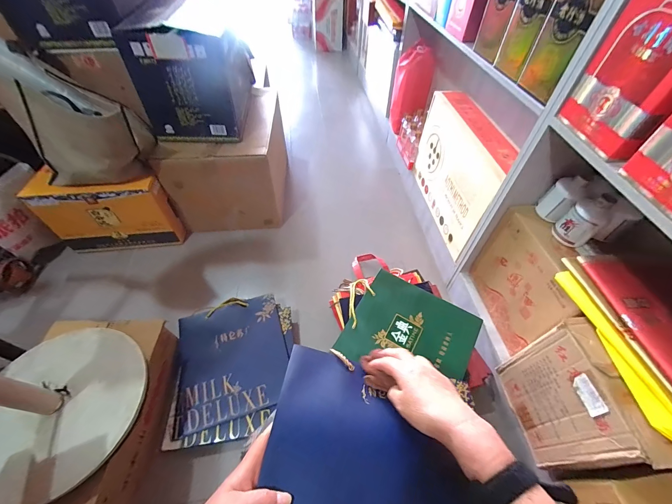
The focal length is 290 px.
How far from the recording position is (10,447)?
541 millimetres

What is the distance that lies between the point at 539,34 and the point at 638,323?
0.553 meters

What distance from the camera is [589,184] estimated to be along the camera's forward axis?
59.5cm

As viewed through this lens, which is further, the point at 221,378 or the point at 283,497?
the point at 221,378

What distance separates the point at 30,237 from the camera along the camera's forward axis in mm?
931

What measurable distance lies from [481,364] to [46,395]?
0.994m

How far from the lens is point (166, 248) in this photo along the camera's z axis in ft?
3.529

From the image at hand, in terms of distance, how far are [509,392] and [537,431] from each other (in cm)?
9.0

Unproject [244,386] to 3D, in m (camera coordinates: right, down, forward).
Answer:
(-0.239, 0.354, 0.763)

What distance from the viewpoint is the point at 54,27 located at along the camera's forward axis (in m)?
0.757

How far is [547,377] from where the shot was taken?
573mm

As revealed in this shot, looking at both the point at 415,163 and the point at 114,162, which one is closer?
the point at 114,162

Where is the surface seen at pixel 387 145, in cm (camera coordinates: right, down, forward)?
(28.1, -57.7, 158.2)

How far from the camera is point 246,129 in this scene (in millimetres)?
1031

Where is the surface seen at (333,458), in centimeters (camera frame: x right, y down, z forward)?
(-0.3, 24.5, 34.4)

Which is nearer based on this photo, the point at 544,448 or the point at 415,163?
the point at 544,448

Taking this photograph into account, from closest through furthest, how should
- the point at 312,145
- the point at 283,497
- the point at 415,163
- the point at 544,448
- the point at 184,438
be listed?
the point at 283,497
the point at 544,448
the point at 184,438
the point at 415,163
the point at 312,145

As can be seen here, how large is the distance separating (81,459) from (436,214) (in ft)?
3.635

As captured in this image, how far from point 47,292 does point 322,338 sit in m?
0.944

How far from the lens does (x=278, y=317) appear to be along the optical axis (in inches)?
34.08

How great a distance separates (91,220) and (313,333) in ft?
2.725

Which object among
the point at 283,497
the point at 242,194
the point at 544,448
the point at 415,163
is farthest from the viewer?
the point at 415,163

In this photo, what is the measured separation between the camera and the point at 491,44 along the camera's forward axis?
0.707 metres
